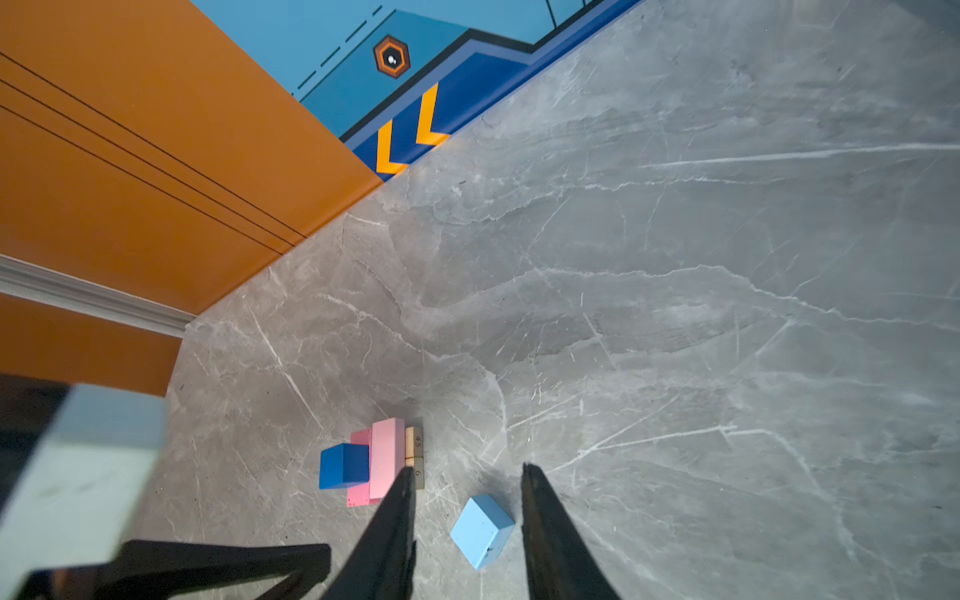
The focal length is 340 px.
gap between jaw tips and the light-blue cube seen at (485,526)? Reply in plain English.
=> About 17.8 centimetres.
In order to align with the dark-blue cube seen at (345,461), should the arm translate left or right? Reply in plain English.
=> The answer is left.
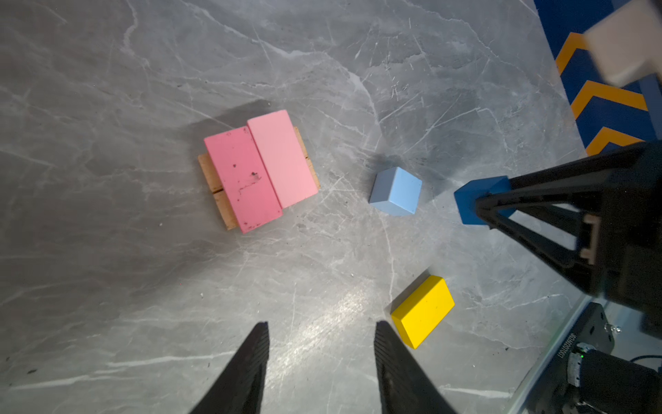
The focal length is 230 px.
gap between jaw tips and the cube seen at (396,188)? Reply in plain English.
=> About 13.3 centimetres.
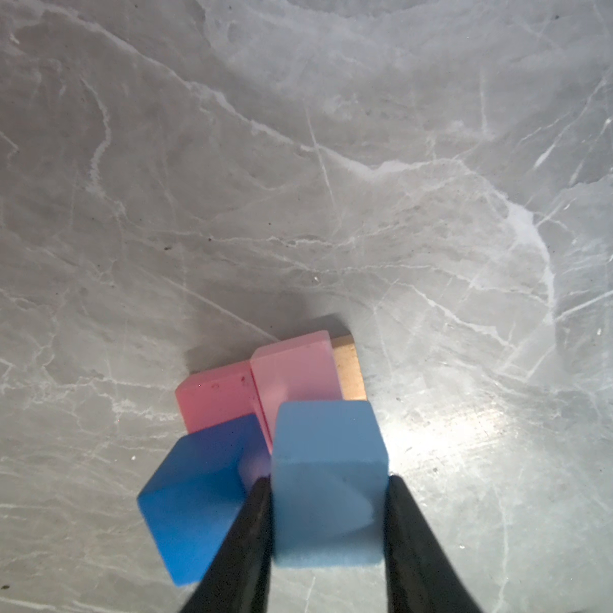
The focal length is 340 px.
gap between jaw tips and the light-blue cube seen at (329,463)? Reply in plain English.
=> About 1.6 centimetres.
